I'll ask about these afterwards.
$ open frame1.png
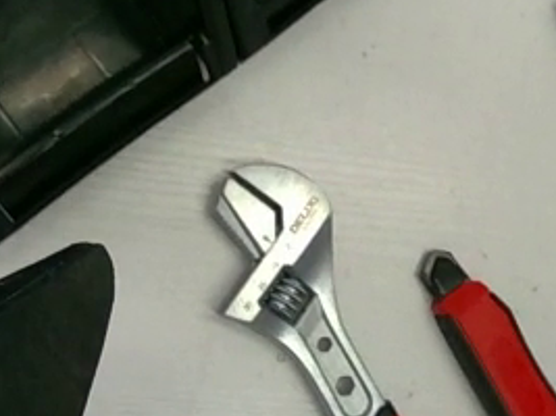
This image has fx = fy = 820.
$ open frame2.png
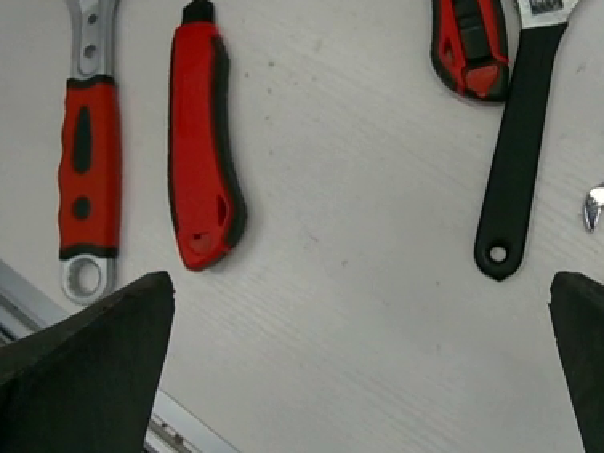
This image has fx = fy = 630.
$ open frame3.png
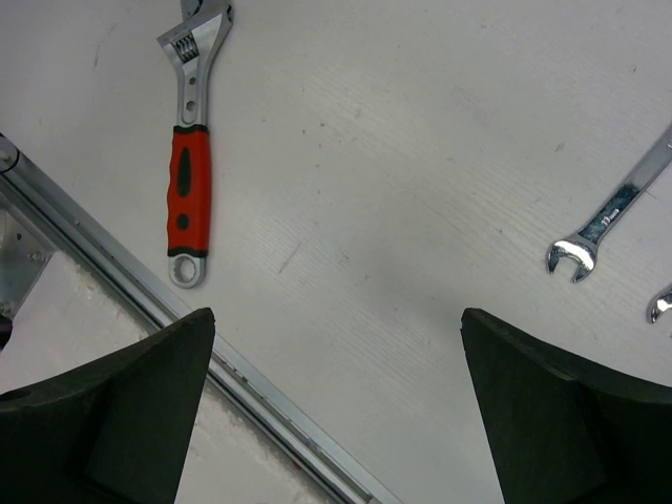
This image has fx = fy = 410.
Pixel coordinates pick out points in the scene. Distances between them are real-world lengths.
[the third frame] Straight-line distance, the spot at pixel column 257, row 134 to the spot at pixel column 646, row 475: 32.0 centimetres.
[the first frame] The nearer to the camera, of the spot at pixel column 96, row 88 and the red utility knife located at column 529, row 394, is the spot at pixel column 96, row 88.
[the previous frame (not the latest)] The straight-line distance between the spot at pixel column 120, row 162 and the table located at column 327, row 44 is 14.0 centimetres.
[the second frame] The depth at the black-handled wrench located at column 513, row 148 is 30.7 centimetres.
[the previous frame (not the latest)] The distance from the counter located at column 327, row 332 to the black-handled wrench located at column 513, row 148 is 13.5 centimetres.
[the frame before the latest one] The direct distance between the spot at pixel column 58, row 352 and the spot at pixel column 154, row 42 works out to 31.6 centimetres.
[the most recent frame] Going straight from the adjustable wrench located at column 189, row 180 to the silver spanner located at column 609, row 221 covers 30.5 centimetres.
